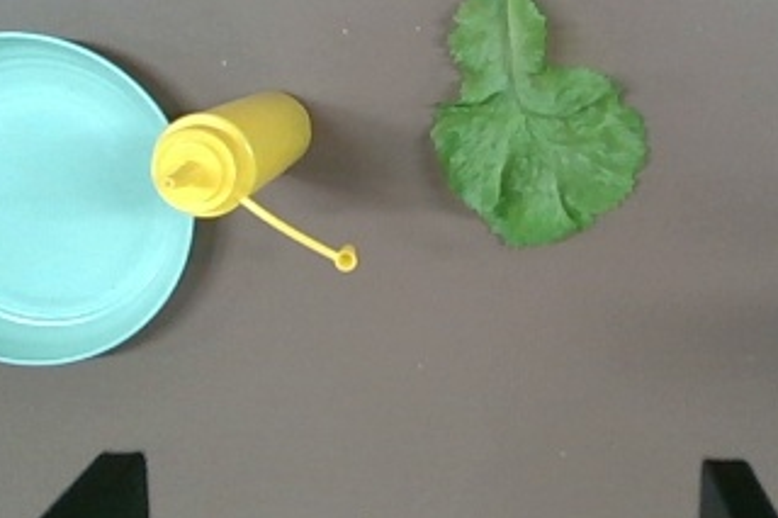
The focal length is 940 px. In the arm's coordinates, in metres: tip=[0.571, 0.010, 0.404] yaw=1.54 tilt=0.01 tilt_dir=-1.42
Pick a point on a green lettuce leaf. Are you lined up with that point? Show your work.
Green lettuce leaf: at (538, 137)
Going straight down, the gripper lands at: (474, 162)
Error right in the picture ~ 0.038 m
Error up in the picture ~ 0.014 m
Picture right, in the arm's axes = (cos(yaw), sin(yaw)) = (cos(1.54), sin(1.54)) = (0.031, 1.000)
Picture up, in the arm's axes = (-sin(yaw), cos(yaw)) = (-1.000, 0.031)
Move = error right * picture right + error up * picture up = 0.038 * (0.031, 1.000) + 0.014 * (-1.000, 0.031) = (-0.013, 0.038) m
Goal = tip + move = (0.571, 0.010) + (-0.013, 0.038) = (0.558, 0.048) m
Distance to move = sqrt((-0.013)**2 + 0.038**2) = 0.040 m
Lined up (within 0.02 m)? 0.040 >= 0.02, so no
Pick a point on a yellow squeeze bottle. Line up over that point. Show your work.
Yellow squeeze bottle: at (227, 151)
Going straight down, the gripper lands at: (474, 162)
Error right in the picture ~ -0.106 m
Error up in the picture ~ 0.025 m
Picture right, in the arm's axes = (cos(yaw), sin(yaw)) = (cos(1.54), sin(1.54)) = (0.031, 1.000)
Picture up, in the arm's axes = (-sin(yaw), cos(yaw)) = (-1.000, 0.031)
Move = error right * picture right + error up * picture up = -0.106 * (0.031, 1.000) + 0.025 * (-1.000, 0.031) = (-0.028, -0.105) m
Goal = tip + move = (0.571, 0.010) + (-0.028, -0.105) = (0.543, -0.095) m
Distance to move = sqrt((-0.028)**2 + (-0.105)**2) = 0.109 m
Lined up already (within 0.02 m)? 0.109 >= 0.02, so no
